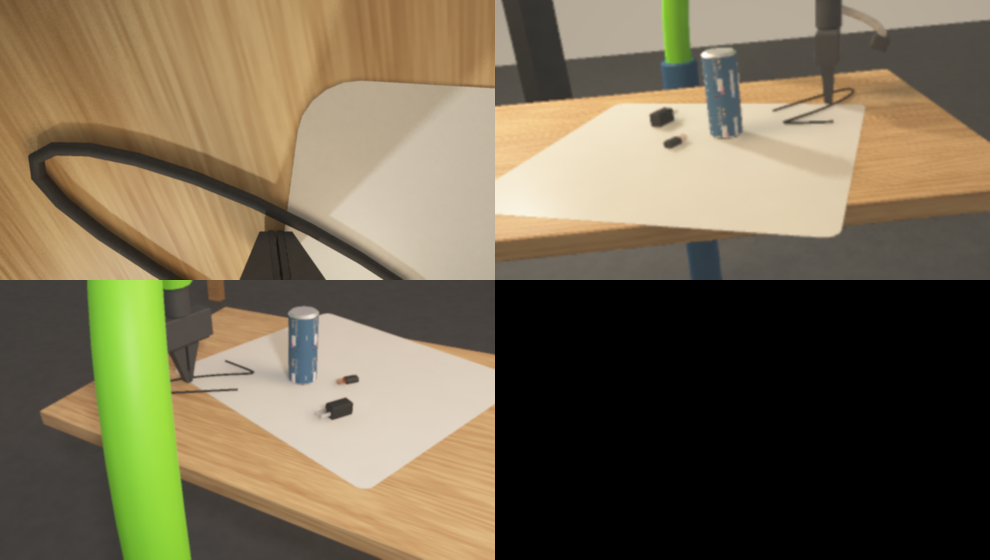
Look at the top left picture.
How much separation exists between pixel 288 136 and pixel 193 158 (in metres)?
0.034

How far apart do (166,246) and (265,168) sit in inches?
2.08

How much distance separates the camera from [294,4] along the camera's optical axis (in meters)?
0.084

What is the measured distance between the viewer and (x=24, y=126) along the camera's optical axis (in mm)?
99

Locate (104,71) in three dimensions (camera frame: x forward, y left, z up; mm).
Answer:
(92, 44, 21)

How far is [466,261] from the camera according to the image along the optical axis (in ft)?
0.397

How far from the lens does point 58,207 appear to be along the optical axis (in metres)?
0.105

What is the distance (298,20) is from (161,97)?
0.048 metres

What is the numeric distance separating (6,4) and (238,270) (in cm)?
12.1

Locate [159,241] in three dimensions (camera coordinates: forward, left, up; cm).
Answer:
(11.8, 3.5, -4.1)

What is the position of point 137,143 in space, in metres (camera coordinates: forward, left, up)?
(0.101, 0.038, -0.001)

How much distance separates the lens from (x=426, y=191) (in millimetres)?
108

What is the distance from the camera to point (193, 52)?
8.9cm

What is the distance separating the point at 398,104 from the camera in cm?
9.5

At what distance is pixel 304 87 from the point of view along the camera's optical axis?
3.68 inches

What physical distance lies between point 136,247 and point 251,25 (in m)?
0.096

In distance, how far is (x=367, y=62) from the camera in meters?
0.090
